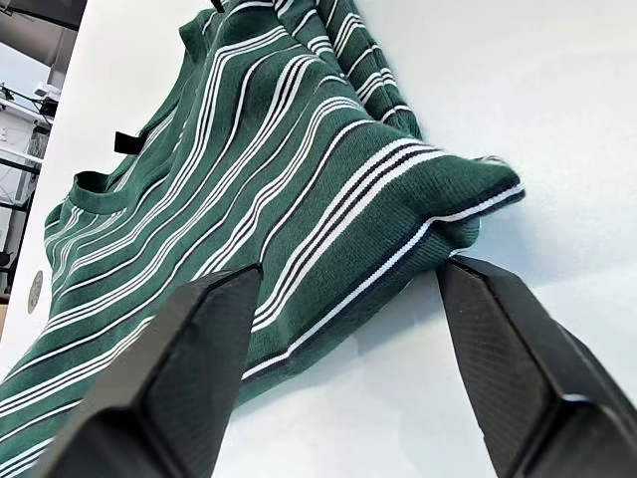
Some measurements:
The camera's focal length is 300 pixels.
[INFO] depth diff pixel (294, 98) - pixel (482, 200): 70 millimeters.
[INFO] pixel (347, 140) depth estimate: 102 millimeters.
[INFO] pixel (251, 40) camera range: 169 millimeters.
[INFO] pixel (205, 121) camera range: 191 millimeters.
